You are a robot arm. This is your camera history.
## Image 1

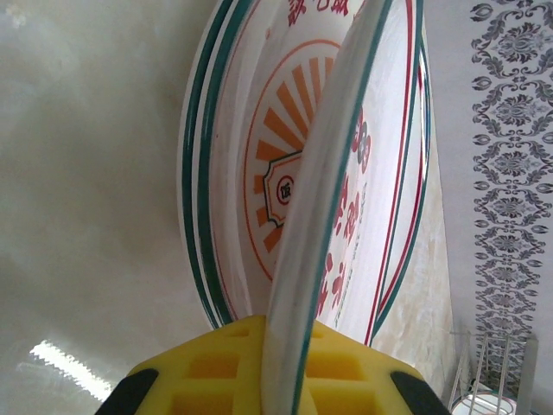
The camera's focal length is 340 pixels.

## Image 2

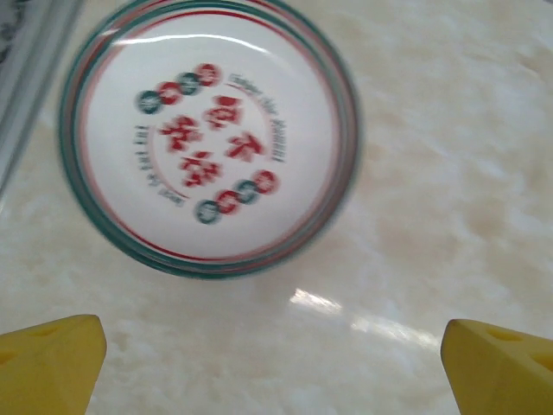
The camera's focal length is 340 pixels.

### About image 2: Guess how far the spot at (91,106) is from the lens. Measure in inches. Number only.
8.6

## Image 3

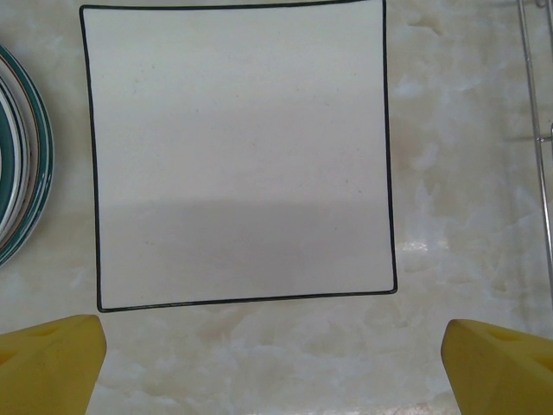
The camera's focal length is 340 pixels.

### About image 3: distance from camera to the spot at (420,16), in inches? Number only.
10.5

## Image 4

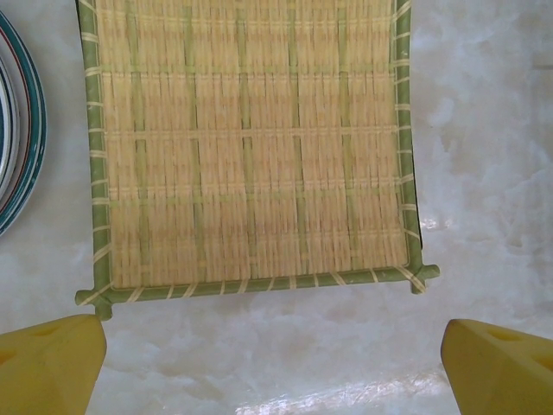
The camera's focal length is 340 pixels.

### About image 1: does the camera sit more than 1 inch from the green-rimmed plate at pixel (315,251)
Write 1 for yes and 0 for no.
1

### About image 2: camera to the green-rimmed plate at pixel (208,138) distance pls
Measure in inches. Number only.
9.2

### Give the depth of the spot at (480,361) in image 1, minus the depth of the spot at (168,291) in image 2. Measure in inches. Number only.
13.3

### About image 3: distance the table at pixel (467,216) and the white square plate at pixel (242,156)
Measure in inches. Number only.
7.3

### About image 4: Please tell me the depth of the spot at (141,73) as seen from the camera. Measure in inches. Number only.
8.4

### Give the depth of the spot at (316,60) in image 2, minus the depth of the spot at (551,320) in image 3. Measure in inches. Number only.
-1.7

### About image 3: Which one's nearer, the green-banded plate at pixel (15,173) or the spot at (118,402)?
green-banded plate at pixel (15,173)

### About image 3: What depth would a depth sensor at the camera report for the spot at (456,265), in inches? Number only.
10.7

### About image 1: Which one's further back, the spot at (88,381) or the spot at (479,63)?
spot at (479,63)

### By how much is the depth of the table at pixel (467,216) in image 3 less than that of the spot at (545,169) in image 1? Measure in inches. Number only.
2.1

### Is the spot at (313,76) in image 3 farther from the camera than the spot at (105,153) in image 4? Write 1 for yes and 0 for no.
1

